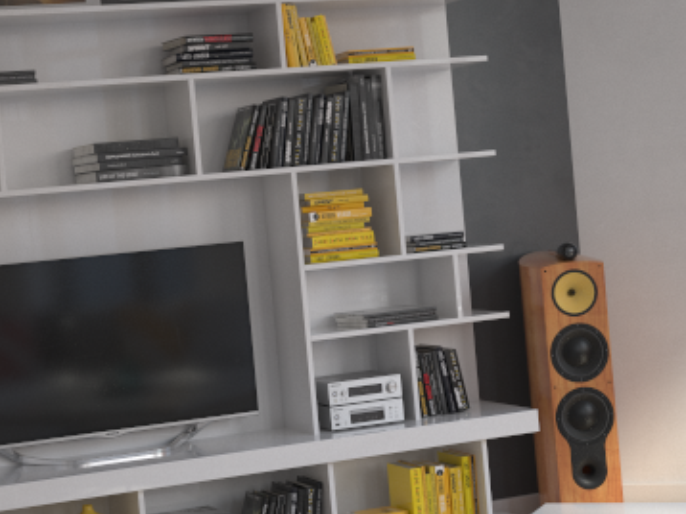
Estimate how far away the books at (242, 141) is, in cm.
608.3
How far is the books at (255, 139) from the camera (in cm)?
609.9
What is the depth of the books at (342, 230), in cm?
624.5
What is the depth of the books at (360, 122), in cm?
626.6
